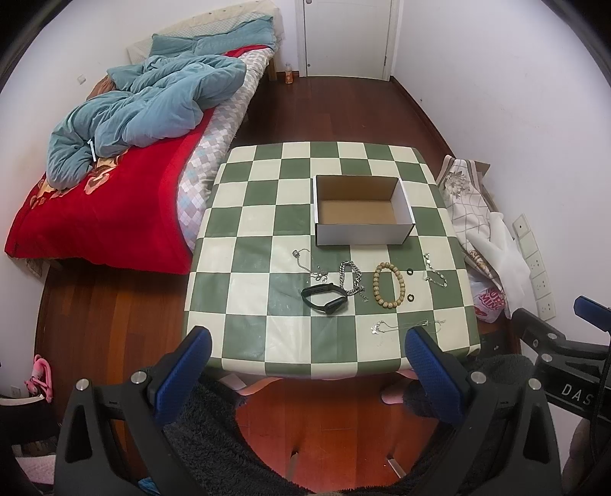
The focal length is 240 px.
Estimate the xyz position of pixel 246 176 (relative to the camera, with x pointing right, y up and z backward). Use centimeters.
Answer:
(-15.5, 21.0, -55.6)

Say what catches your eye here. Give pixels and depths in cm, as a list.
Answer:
- empty box (363, 212): 49.2 cm
- table (244, 305): 40.7 cm

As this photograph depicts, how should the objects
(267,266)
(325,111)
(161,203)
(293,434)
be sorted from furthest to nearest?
1. (325,111)
2. (293,434)
3. (161,203)
4. (267,266)

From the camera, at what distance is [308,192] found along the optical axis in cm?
52.3

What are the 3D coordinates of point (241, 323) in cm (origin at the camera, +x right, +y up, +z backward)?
(-11.6, -11.5, -39.2)

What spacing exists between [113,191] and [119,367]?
0.782 meters

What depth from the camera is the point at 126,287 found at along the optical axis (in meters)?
0.901

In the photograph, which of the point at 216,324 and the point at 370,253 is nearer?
the point at 216,324

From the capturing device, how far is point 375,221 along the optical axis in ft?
1.576

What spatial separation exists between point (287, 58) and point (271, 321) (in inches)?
97.32

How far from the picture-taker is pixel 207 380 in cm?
37.6

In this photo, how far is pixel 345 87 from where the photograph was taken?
175.1 cm

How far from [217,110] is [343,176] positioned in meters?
0.639

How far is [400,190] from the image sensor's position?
0.444 meters

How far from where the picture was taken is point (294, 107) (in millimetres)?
1557

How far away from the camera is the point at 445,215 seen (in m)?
0.489

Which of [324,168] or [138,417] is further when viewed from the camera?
[324,168]

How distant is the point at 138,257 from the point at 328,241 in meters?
0.648
